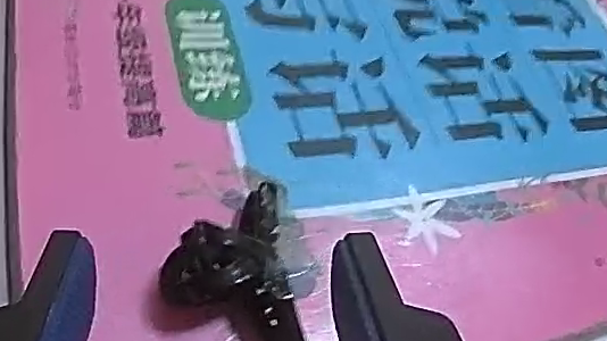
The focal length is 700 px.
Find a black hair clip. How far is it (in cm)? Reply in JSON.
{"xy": [238, 280], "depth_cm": 14.3}
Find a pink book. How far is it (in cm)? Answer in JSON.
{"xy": [346, 86], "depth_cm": 20.6}
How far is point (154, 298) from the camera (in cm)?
15.0
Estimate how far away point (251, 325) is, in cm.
14.8
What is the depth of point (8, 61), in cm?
18.8
